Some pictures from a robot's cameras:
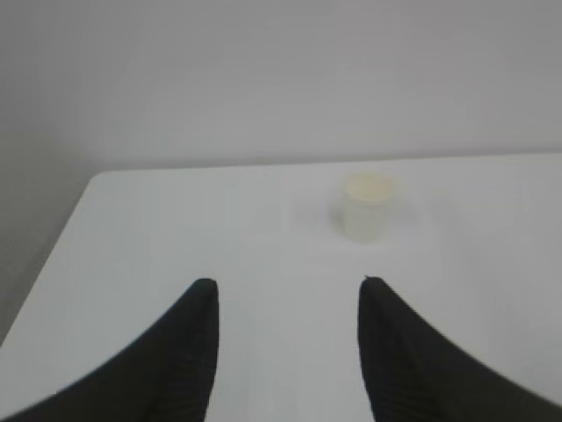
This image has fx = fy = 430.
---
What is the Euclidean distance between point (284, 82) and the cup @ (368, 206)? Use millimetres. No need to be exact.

Around 280 mm.

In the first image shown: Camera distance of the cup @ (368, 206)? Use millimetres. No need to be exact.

I'd estimate 568 mm.

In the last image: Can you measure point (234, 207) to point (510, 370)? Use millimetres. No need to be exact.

About 433 mm.

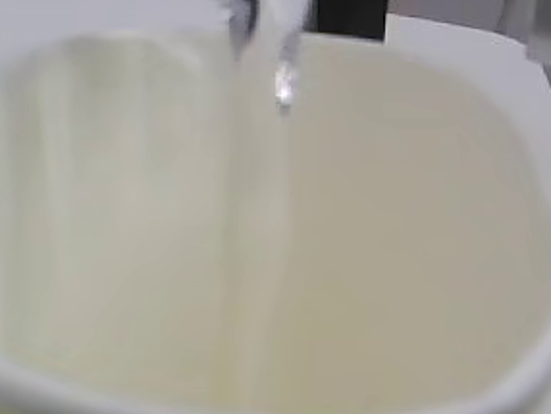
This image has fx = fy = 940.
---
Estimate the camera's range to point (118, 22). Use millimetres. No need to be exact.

Close to 478 mm.

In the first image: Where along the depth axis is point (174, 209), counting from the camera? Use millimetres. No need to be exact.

Its depth is about 703 mm.

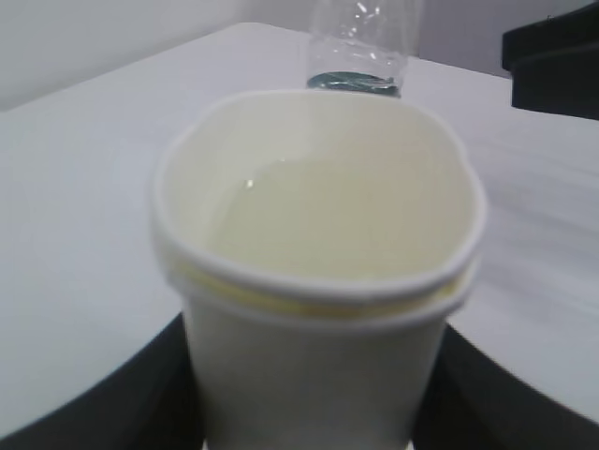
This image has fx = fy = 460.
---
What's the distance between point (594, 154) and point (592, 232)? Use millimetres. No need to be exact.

Around 126 mm, point to point.

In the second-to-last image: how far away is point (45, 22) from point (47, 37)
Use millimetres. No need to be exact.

Straight line: 19 mm.

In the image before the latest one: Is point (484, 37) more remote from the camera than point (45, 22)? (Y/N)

Y.

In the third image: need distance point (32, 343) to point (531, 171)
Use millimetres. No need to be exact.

About 345 mm, straight-line.

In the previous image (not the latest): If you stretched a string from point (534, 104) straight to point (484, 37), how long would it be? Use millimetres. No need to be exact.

About 86 mm apart.

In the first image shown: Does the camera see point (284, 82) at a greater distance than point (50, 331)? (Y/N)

Y.

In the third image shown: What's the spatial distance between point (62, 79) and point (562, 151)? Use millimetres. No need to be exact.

approx 457 mm

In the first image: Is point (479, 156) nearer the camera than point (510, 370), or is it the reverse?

Point (510, 370) is the nearer one.

